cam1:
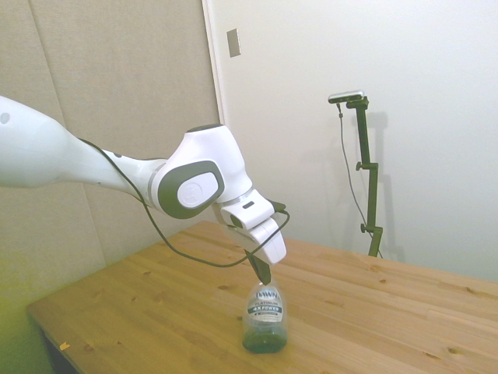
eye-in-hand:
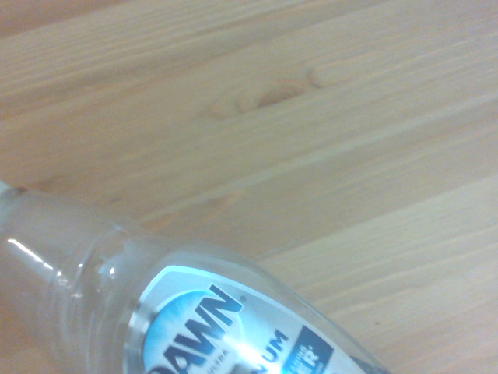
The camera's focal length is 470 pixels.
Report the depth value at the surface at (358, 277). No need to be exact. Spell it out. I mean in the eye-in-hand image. Twenty-nine centimetres.
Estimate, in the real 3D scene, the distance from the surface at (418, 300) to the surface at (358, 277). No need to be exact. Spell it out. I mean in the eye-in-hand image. Four centimetres.
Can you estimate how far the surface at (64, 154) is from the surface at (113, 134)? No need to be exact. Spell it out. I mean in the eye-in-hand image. Three centimetres.
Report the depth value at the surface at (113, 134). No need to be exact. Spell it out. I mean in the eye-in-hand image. Thirty-one centimetres.
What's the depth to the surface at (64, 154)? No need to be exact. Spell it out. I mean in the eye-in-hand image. Thirty centimetres.
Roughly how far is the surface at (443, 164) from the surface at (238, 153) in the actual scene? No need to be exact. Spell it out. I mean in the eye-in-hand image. Thirteen centimetres.
